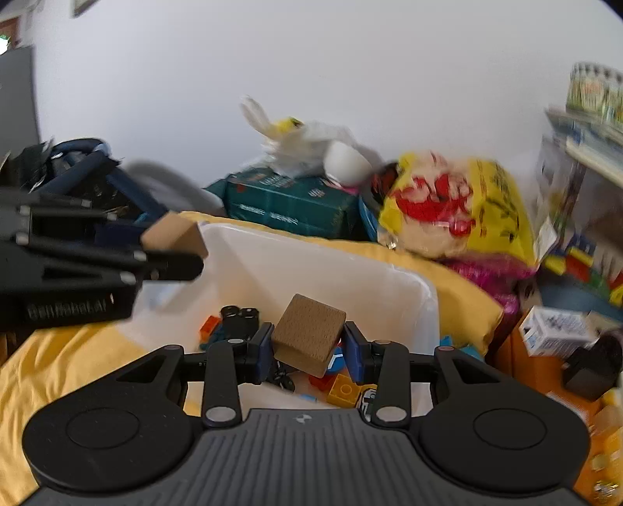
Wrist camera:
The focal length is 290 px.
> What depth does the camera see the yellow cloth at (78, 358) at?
29.1 centimeters.
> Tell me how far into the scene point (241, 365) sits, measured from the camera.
9.2 centimeters.
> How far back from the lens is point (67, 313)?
7.2 centimeters.
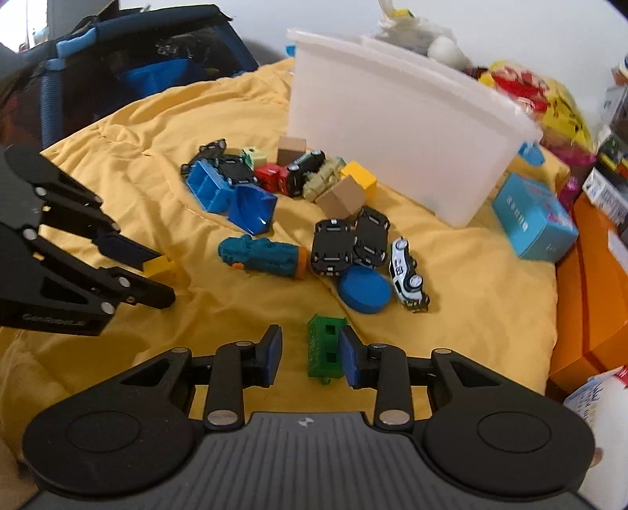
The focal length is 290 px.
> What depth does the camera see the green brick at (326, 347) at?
15.9 centimeters.
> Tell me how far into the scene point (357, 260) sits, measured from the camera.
21.6 centimeters.
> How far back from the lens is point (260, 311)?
18.7 centimeters.
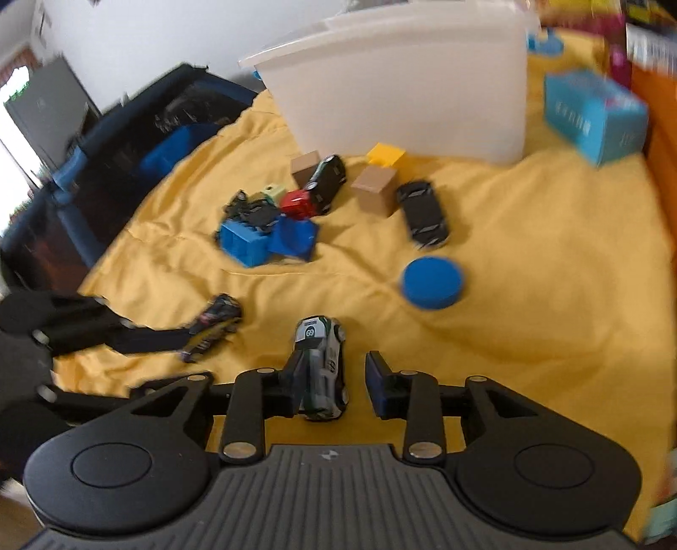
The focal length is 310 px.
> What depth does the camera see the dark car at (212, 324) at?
22.2 centimeters.
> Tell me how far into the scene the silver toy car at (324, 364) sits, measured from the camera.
14.1 centimeters.
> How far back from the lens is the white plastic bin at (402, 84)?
21.7 centimeters.
